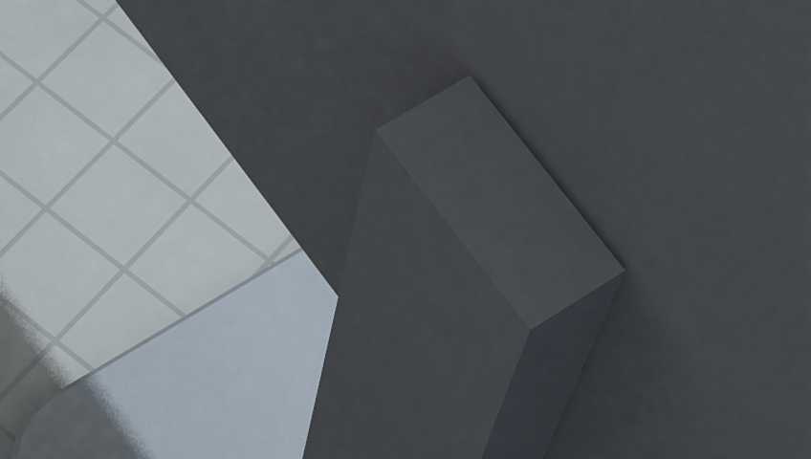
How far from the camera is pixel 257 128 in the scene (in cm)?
70.7

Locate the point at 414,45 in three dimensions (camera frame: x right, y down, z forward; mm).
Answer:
(2, -41, 591)

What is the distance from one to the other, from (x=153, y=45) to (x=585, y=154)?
0.23 m

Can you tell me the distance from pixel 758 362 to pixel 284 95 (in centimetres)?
19.1

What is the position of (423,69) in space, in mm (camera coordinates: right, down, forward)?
(4, -36, 594)

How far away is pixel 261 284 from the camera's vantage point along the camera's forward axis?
0.84 meters

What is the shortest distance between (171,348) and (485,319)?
0.918 feet

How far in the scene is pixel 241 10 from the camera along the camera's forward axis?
0.67 metres

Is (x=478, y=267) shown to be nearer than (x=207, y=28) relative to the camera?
Yes

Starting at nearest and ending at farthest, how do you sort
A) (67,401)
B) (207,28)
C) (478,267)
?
(478,267) → (207,28) → (67,401)

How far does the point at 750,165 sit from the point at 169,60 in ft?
0.94

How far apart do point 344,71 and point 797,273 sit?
17.1cm

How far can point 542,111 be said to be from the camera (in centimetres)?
55.2

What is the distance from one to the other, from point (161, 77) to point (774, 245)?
1.366 ft

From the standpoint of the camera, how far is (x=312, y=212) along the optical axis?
70.5 cm

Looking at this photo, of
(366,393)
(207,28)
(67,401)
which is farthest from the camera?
(67,401)

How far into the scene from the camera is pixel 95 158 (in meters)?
0.87

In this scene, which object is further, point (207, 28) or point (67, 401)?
point (67, 401)

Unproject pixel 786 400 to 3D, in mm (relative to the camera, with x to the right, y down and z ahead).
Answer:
(75, 34, 525)

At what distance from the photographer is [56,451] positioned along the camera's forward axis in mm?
809

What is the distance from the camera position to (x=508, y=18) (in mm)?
544

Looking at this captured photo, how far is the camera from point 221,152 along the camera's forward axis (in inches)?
34.33
